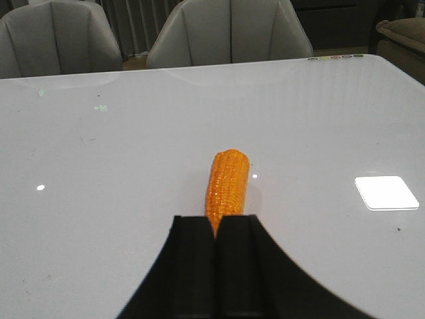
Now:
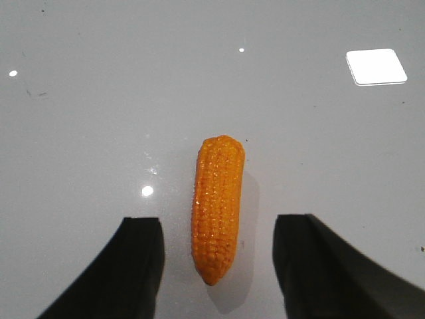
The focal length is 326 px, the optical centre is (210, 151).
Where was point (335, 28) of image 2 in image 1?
[323, 102]
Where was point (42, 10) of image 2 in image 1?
[98, 95]
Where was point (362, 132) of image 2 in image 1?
[347, 160]
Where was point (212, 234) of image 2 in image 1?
[221, 203]
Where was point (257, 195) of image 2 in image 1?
[260, 197]
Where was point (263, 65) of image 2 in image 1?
[266, 122]
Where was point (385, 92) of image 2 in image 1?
[364, 137]
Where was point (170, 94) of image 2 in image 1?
[192, 139]
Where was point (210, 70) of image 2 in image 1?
[224, 126]
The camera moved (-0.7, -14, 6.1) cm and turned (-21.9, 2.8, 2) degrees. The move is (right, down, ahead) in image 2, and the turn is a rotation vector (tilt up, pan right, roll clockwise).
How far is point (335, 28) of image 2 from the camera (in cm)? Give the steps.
In image 1: (323, 102)
Lens distortion: small
Without the rotation = (323, 102) rotated by (21.9, -2.8, -2) degrees = (316, -43)
Disparity in y = -43 - 28 = -71 px
Pixels from centre = -43 - 151 = -194 px
Depth = (focal length × move down - pixels from centre × move ahead) / disparity = (326 × (-14) - (-194) × 6.1) / (-71) = (-4564 - (-1183.4)) / (-71) = -3380.6 / (-71) = 47.6 cm
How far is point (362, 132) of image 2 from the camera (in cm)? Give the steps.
In image 1: (347, 160)
Lens distortion: small
Without the rotation = (347, 160) rotated by (21.9, -2.8, -2) degrees = (335, 26)
Disparity in y = 26 - 132 = -106 px
Pixels from centre = 26 - 151 = -125 px
Depth = (focal length × move down - pixels from centre × move ahead) / disparity = (326 × (-14) - (-125) × 6.1) / (-106) = (-4564 - (-762.5)) / (-106) = -3801.5 / (-106) = 35.9 cm
